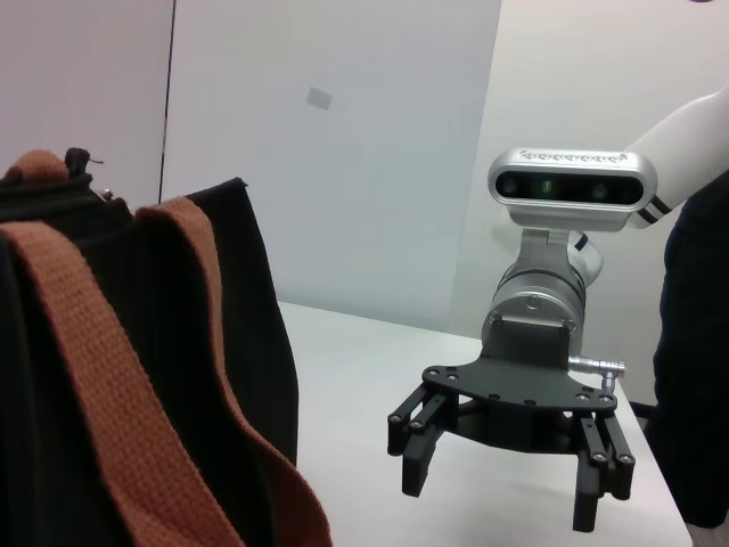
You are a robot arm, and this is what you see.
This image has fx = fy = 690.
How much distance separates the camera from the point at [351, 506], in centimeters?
The point at [351, 506] sits about 42.1 cm away.
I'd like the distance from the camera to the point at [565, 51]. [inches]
About 68.7 in from the camera.
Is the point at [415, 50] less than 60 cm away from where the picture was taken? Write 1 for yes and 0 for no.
0
